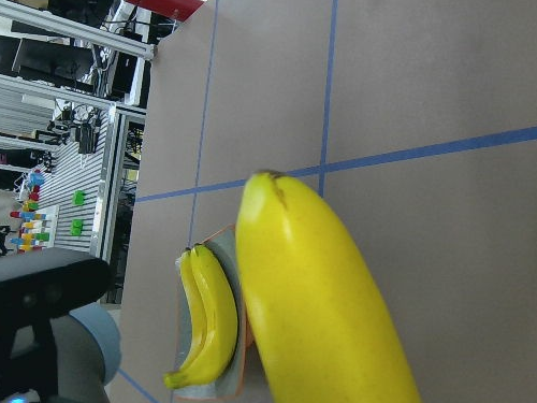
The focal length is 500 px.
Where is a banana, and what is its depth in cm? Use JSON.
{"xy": [338, 375], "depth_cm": 13.2}
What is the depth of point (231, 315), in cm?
63.8
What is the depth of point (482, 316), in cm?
39.1
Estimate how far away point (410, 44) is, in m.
0.503
